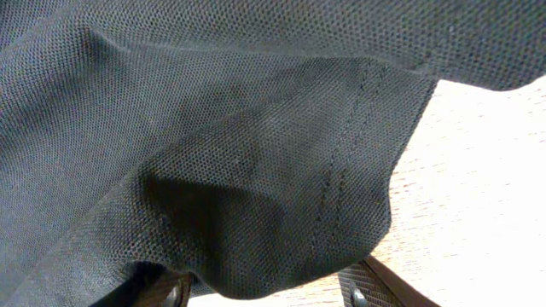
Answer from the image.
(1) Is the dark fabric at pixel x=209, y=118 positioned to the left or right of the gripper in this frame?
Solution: Left.
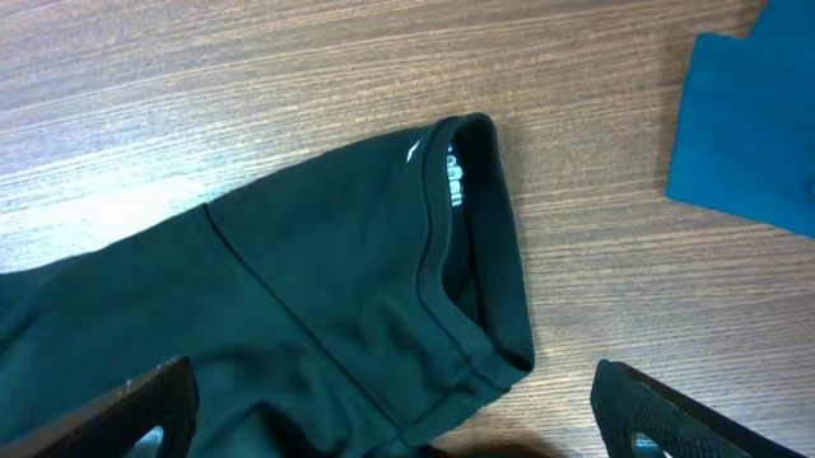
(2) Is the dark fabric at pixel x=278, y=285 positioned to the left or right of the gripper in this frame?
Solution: Left.
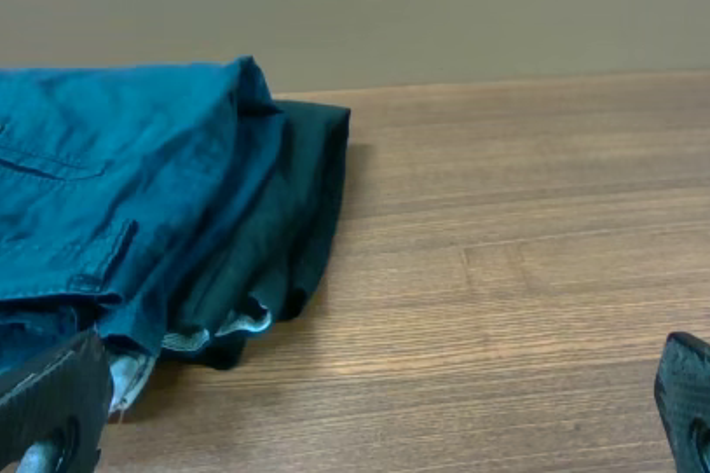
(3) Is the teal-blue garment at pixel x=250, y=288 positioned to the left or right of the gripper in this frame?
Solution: Left.
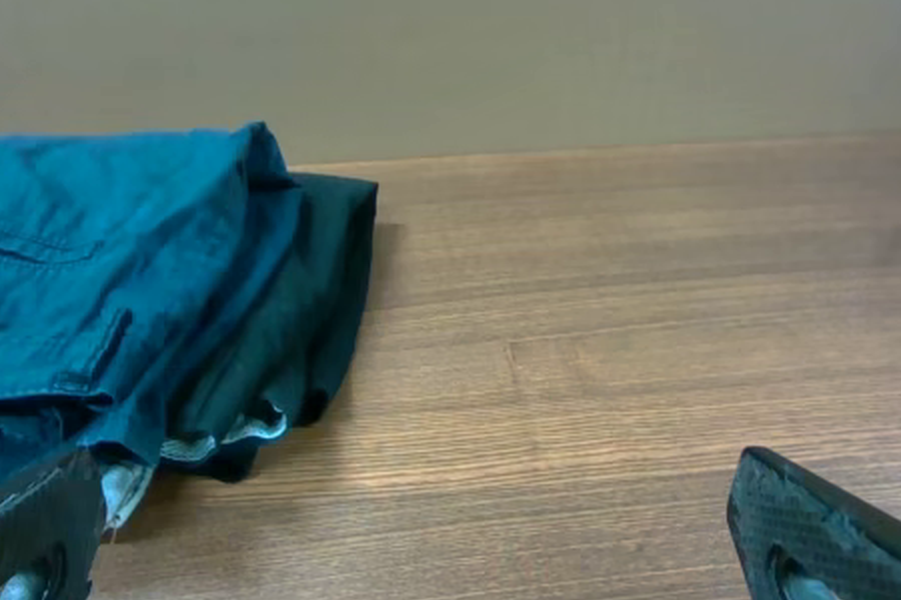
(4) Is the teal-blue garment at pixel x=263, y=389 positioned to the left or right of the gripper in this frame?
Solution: Left.
